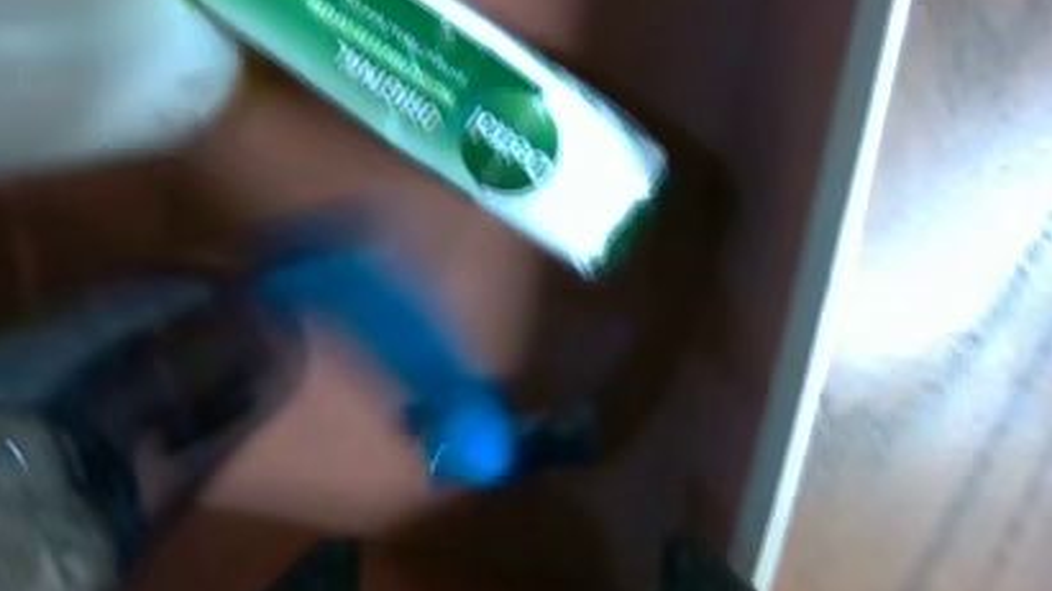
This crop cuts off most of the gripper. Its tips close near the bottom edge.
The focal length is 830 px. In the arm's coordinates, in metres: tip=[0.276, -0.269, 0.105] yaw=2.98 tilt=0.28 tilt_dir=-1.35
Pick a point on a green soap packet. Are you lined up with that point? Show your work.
Green soap packet: pixel (449, 88)
Going straight down, the gripper lands at: (532, 333)
Offset right in the image ≈ -0.013 m
Offset up in the image ≈ 0.057 m
Image right, in the arm's axes = (cos(yaw), sin(yaw)) = (cos(2.98), sin(2.98)) = (-0.987, 0.161)
Image up, in the arm's axes = (-sin(yaw), cos(yaw)) = (-0.161, -0.987)
Move = offset right · image right + offset up · image up = -0.013 · (-0.987, 0.161) + 0.057 · (-0.161, -0.987) = (0.004, -0.058) m
Target = tip + move = (0.276, -0.269) + (0.004, -0.058) = (0.280, -0.327) m
Length of the move = √(0.004² + (-0.058)²) = 0.058 m
Lined up (within 0.02 m)? 0.058 ≥ 0.02, so no
